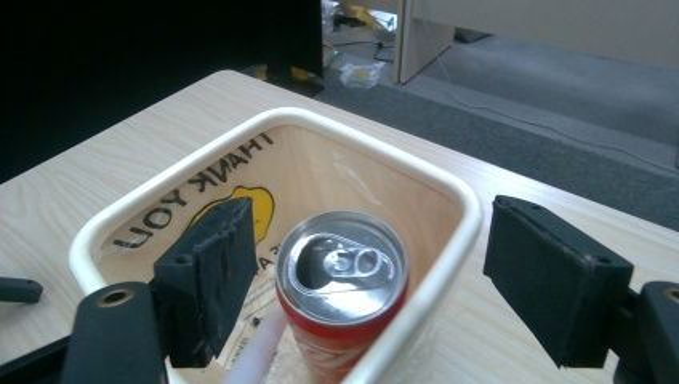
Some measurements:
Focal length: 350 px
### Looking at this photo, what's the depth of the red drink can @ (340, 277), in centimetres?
14.0 centimetres.

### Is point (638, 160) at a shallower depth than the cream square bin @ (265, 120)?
No.

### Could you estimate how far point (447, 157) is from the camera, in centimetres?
41.4 centimetres.

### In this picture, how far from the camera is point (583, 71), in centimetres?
174.5 centimetres.

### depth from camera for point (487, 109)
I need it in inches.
61.2 inches.

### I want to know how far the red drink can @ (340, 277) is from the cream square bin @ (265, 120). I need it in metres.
0.133 metres.

